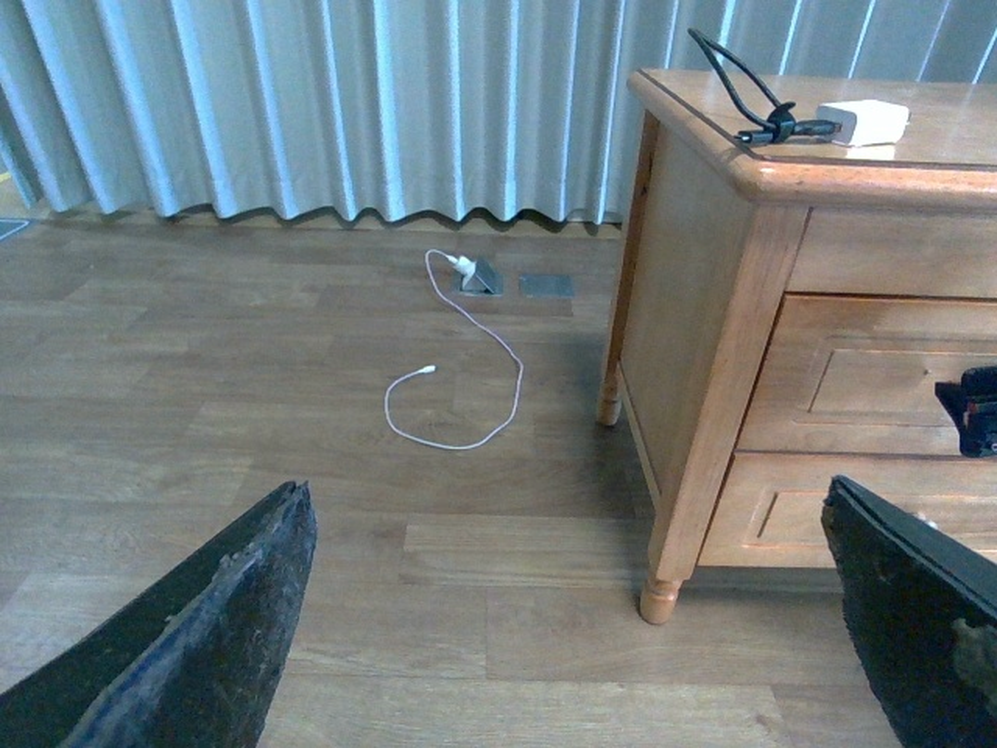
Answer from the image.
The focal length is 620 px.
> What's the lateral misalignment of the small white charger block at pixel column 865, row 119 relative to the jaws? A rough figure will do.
23 centimetres to the right
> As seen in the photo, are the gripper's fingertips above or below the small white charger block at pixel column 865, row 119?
Below
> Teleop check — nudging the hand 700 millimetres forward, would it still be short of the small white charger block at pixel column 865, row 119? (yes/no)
No
